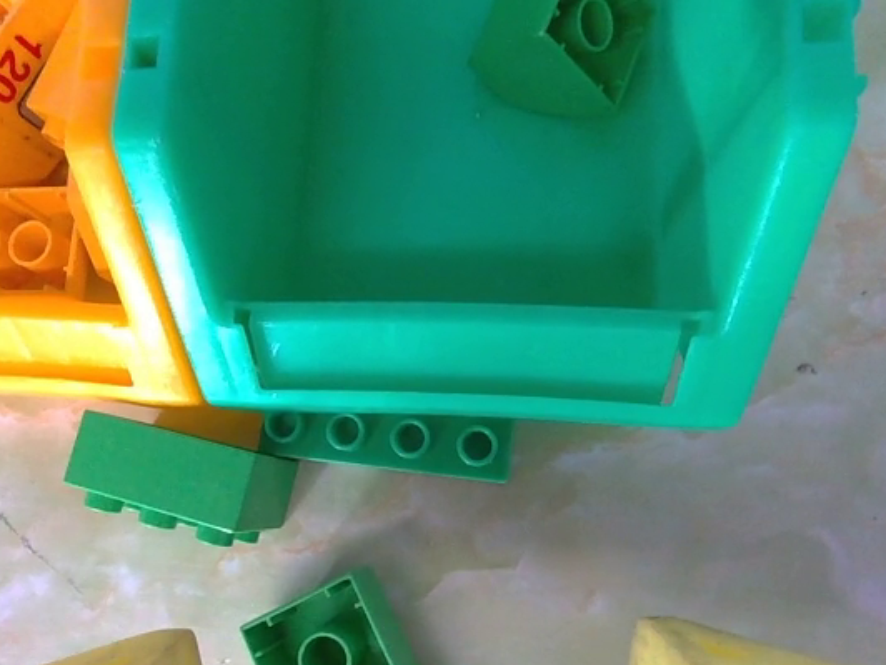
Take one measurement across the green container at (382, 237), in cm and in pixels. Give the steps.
True span ≈ 11.8 cm
Edge pixels: (140, 213), (820, 213)
Span in pixels = 820 - 140 = 680 px
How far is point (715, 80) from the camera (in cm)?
12.8
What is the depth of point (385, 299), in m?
0.18
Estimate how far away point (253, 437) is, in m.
0.17
